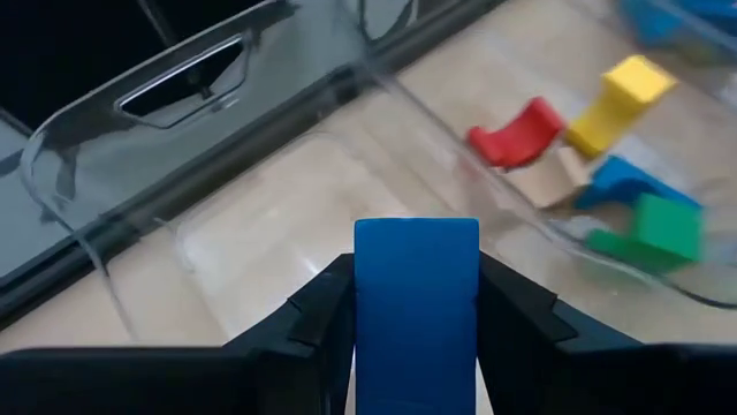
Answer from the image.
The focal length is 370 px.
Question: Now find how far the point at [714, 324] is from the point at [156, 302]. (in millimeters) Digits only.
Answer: 356

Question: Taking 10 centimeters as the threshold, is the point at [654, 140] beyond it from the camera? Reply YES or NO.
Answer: YES

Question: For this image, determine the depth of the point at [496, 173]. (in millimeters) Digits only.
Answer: 253

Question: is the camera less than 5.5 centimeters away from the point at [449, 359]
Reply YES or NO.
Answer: NO

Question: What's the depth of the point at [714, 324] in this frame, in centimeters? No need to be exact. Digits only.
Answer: 23

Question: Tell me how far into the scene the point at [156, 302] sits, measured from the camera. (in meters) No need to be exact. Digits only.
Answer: 0.24

